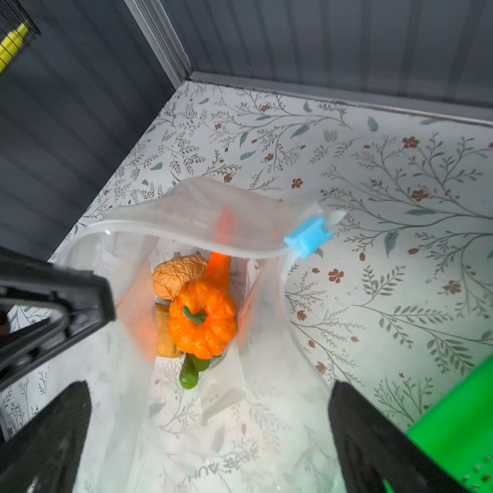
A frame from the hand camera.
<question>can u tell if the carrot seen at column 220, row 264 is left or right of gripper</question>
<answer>Right.</answer>
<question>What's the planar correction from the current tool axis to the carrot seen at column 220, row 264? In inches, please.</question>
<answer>Right 1 inch; down 4 inches.</answer>
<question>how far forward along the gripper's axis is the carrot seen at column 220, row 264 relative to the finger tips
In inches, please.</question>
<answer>9 inches.</answer>
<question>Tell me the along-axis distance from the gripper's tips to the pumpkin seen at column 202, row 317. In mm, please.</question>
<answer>162 millimeters.</answer>
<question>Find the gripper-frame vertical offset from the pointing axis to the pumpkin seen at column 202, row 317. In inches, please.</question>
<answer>Down 4 inches.</answer>
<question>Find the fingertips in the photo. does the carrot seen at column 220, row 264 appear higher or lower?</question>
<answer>In the photo, the carrot seen at column 220, row 264 appears higher than the fingertips.</answer>
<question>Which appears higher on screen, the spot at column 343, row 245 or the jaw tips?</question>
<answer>The spot at column 343, row 245 is higher in the image.</answer>
